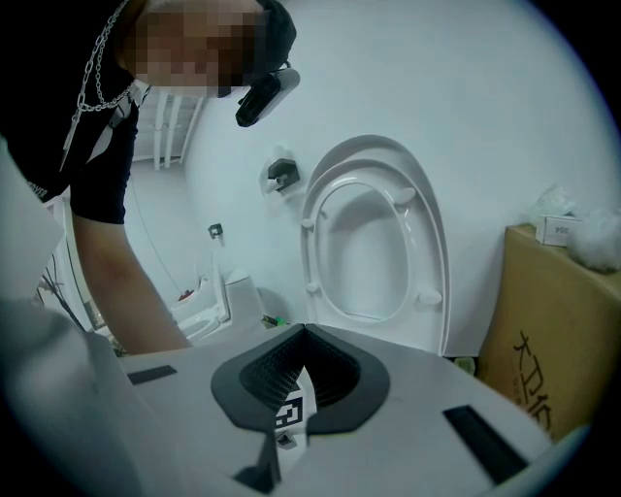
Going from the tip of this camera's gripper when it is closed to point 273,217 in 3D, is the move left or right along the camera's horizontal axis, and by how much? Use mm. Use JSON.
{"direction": "left", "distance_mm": 203}

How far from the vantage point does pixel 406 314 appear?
0.852 ft

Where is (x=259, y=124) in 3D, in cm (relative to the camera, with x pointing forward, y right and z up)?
(67.8, -28.8, 73.9)

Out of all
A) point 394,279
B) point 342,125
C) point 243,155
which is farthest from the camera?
point 243,155

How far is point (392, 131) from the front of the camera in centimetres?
36.9

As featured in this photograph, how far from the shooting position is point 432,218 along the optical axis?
212 mm

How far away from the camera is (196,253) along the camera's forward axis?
1956 mm

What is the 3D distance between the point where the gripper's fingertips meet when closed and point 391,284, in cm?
30.0

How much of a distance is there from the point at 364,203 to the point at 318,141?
0.398m

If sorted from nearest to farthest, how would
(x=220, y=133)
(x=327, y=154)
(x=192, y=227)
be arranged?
(x=327, y=154), (x=220, y=133), (x=192, y=227)

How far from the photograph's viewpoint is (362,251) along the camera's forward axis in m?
0.374

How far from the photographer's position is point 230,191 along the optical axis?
3.465 feet

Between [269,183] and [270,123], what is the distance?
1.255 ft

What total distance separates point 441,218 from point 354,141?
0.919 feet

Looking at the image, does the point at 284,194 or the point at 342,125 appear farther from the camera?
the point at 284,194

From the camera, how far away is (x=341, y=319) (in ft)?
1.262

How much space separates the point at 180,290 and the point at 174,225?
0.983 meters

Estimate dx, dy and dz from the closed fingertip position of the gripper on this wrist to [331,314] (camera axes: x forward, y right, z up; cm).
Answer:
(30.5, 7.3, -13.2)

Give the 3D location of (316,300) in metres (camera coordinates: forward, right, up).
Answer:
(0.448, 0.025, -0.155)

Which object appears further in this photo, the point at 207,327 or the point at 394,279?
the point at 207,327

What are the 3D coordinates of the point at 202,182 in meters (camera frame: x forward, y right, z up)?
(1.406, -1.245, 0.810)

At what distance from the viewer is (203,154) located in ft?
4.063

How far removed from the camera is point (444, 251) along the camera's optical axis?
0.215m

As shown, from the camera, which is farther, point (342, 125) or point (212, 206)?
point (212, 206)

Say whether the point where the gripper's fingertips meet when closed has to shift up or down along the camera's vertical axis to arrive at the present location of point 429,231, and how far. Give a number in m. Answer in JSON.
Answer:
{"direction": "up", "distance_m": 0.088}

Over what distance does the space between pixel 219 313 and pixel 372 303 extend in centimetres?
93.2

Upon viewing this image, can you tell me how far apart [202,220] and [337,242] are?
202.5 centimetres
